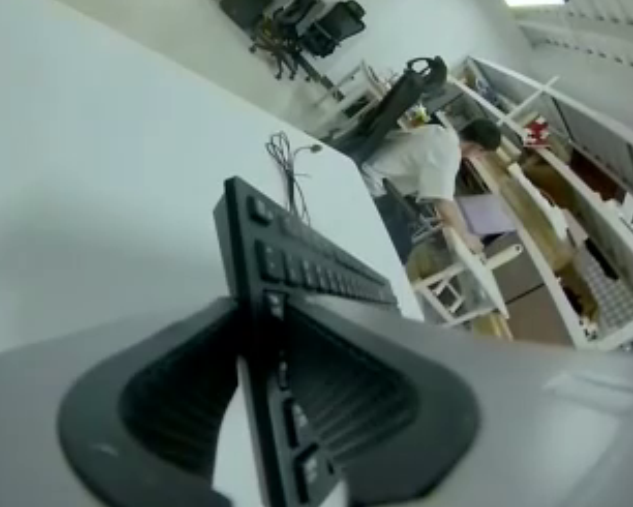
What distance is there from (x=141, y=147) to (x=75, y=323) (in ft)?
0.56

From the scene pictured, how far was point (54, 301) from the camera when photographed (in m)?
0.16

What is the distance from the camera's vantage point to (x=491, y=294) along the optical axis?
1.52 m

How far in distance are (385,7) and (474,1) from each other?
117.6 cm

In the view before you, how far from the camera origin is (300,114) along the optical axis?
2650 mm

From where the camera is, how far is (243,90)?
2.04 m

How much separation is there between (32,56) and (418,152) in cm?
143.9

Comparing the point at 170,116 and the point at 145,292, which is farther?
the point at 170,116

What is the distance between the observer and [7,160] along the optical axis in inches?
5.75

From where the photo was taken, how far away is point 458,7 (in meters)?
3.01

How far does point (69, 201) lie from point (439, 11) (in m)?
4.38

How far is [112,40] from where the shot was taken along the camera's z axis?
9.78 inches

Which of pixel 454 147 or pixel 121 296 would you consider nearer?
pixel 121 296

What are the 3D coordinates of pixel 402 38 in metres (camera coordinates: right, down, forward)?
(1.187, -2.527, 3.259)

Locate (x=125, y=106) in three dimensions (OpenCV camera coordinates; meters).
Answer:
(-0.187, -0.137, 0.245)

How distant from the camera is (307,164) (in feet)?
1.66

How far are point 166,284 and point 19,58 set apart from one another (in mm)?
241

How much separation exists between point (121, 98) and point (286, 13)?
9.151 ft

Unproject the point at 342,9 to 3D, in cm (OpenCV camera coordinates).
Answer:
(42.8, -271.7, 288.9)

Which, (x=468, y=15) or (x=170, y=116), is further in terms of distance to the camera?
(x=468, y=15)

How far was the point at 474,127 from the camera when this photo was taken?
1375 mm

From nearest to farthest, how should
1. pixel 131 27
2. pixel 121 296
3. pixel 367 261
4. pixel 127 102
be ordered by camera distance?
pixel 121 296 < pixel 127 102 < pixel 367 261 < pixel 131 27

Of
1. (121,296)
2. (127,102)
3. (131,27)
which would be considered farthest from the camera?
(131,27)
